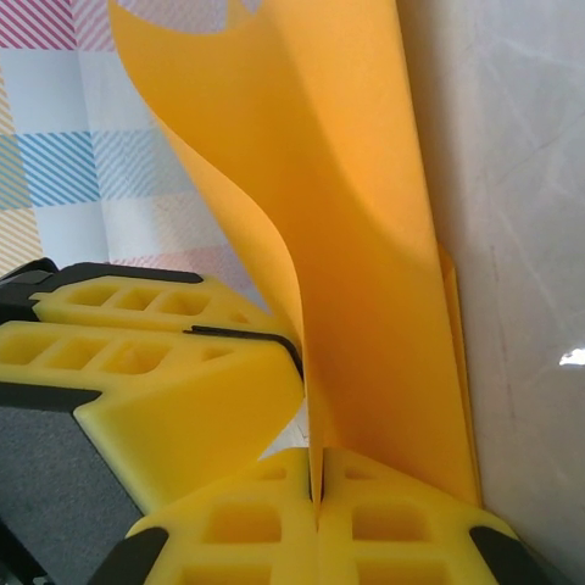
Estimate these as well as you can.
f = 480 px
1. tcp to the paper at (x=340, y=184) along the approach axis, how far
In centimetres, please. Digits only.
0.8
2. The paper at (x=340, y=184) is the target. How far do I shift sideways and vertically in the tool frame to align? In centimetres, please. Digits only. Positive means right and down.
[0.3, -5.5]
